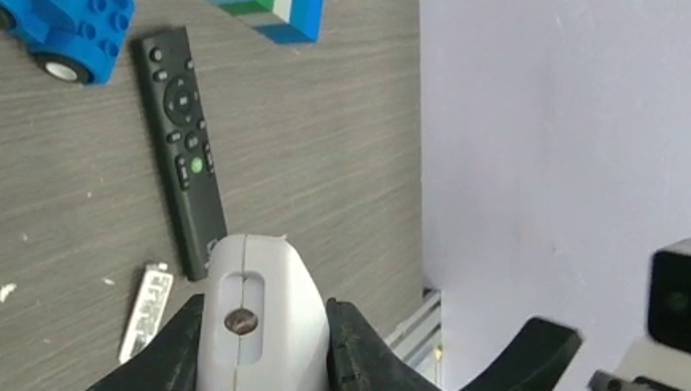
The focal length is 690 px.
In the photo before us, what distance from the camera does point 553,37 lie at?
70.0cm

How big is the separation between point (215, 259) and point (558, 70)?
64.6 cm

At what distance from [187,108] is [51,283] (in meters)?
0.128

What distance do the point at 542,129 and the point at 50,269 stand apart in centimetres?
53.0

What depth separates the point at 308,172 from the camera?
1.823ft

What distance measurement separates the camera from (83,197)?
35.3 cm

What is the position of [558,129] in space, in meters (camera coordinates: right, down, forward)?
(0.211, -0.065, 0.716)

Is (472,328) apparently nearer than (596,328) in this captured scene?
No

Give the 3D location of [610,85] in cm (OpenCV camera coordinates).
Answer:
(25.0, -10.5, 68.6)

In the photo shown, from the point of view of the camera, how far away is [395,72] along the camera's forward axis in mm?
690

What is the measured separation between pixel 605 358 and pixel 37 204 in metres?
0.617

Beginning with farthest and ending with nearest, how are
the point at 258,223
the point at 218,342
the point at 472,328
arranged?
the point at 472,328 > the point at 258,223 > the point at 218,342

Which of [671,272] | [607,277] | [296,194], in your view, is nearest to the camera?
[671,272]

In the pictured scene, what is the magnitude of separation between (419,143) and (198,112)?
0.380m

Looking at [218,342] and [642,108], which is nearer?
[218,342]

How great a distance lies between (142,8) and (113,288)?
15.9cm

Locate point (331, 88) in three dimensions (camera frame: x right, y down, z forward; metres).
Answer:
(-0.012, -0.089, 0.577)

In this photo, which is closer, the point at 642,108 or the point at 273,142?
the point at 273,142

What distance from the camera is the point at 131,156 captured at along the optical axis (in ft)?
1.254

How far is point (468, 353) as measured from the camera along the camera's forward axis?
81.8cm

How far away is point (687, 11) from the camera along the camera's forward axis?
647 millimetres

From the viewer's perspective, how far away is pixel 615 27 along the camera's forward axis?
26.56 inches

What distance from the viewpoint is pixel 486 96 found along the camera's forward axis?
73.9cm
